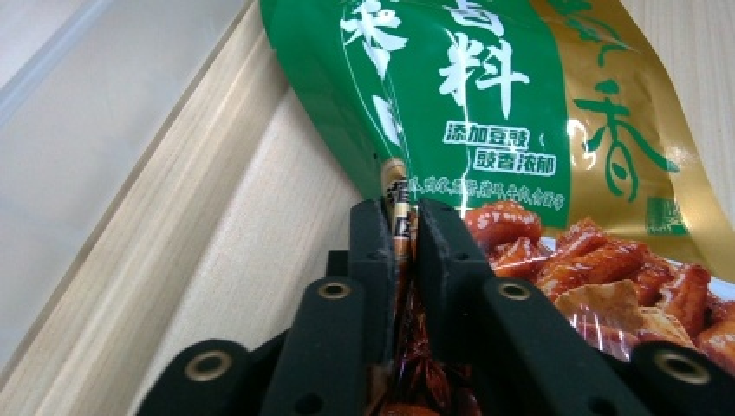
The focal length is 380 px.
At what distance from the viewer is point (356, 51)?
10.0cm

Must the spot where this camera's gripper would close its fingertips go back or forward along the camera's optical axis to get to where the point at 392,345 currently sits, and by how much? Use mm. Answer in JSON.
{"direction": "back", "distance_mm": 35}

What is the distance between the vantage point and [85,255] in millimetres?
106

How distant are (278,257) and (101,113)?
0.068 m

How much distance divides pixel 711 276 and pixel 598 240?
3.5 cm

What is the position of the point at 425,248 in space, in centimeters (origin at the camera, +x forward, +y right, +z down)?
(8.4, 1.3, 0.9)

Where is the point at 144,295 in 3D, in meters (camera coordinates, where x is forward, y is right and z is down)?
(0.104, -0.062, 0.024)

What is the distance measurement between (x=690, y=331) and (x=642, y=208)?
0.038 m

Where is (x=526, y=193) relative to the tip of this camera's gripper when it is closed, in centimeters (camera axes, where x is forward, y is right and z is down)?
(0.0, 3.8, -1.2)

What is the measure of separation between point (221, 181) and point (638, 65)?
15.3 centimetres

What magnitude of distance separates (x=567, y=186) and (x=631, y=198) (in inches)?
0.94

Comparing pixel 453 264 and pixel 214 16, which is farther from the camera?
pixel 214 16

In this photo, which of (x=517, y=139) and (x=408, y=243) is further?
(x=517, y=139)

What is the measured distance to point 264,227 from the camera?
0.377 ft

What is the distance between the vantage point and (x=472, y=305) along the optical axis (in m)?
0.071

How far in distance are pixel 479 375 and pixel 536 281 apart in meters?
0.043

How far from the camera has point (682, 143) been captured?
0.133m

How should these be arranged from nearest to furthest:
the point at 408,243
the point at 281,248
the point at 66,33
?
the point at 408,243 < the point at 281,248 < the point at 66,33

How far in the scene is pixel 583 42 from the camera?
131mm

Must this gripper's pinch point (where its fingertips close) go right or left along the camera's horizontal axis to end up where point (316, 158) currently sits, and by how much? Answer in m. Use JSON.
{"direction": "left", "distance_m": 0.027}

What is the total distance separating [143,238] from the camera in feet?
0.361

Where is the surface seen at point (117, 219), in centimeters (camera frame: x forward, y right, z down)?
(11.2, -7.5, 0.3)

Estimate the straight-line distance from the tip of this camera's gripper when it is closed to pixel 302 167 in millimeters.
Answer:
39

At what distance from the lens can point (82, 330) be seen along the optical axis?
9.9 centimetres

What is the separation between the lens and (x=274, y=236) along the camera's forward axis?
11.4cm

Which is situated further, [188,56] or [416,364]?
[188,56]

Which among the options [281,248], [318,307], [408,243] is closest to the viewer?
[318,307]
